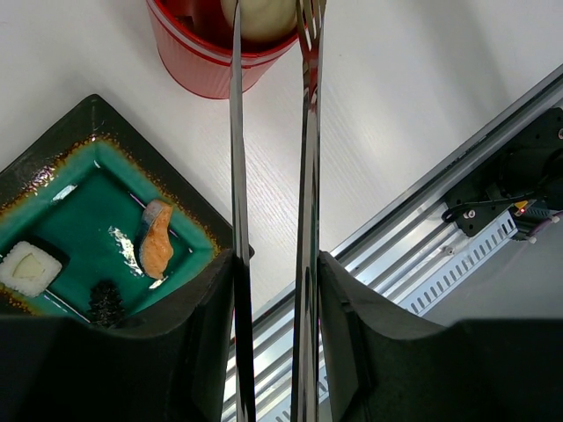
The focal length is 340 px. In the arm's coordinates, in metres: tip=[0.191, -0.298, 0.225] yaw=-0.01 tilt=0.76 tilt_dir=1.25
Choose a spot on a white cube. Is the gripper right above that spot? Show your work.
White cube: pixel (29, 268)
Where the gripper would land: (222, 203)
Error right in the picture: about -0.166 m
Error up in the picture: about -0.049 m
Picture right, in the arm's axes = (cos(yaw), sin(yaw)) = (cos(-0.01), sin(-0.01)) = (1.000, -0.010)
Picture up, in the arm's axes = (-sin(yaw), cos(yaw)) = (0.010, 1.000)
Move = error right * picture right + error up * picture up = -0.166 * (1.000, -0.010) + (-0.049) * (0.010, 1.000) = (-0.166, -0.047) m
Target = tip + move = (0.191, -0.298) + (-0.166, -0.047) = (0.025, -0.345) m
Length of the move = sqrt((-0.166)^2 + (-0.047)^2) = 0.173 m
Lined up (within 0.02 m)? 0.173 >= 0.02, so no
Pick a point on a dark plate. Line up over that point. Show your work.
Dark plate: pixel (88, 110)
Where the gripper would land: (222, 203)
Error right in the picture: about -0.114 m
Error up in the picture: about 0.084 m
Picture right, in the arm's axes = (cos(yaw), sin(yaw)) = (cos(-0.01), sin(-0.01)) = (1.000, -0.010)
Picture up, in the arm's axes = (-sin(yaw), cos(yaw)) = (0.010, 1.000)
Move = error right * picture right + error up * picture up = -0.114 * (1.000, -0.010) + 0.084 * (0.010, 1.000) = (-0.113, 0.085) m
Target = tip + move = (0.191, -0.298) + (-0.113, 0.085) = (0.078, -0.213) m
Length of the move = sqrt((-0.113)^2 + 0.085^2) = 0.141 m
Already lined up (within 0.02 m)? 0.141 >= 0.02, so no
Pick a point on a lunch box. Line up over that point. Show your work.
Lunch box: pixel (189, 61)
Where the gripper would land: (222, 203)
Error right in the picture: about -0.032 m
Error up in the picture: about 0.108 m
Picture right, in the arm's axes = (cos(yaw), sin(yaw)) = (cos(-0.01), sin(-0.01)) = (1.000, -0.010)
Picture up, in the arm's axes = (-sin(yaw), cos(yaw)) = (0.010, 1.000)
Move = error right * picture right + error up * picture up = -0.032 * (1.000, -0.010) + 0.108 * (0.010, 1.000) = (-0.031, 0.108) m
Target = tip + move = (0.191, -0.298) + (-0.031, 0.108) = (0.160, -0.190) m
Length of the move = sqrt((-0.031)^2 + 0.108^2) = 0.112 m
Already lined up (within 0.02 m)? 0.112 >= 0.02, so no
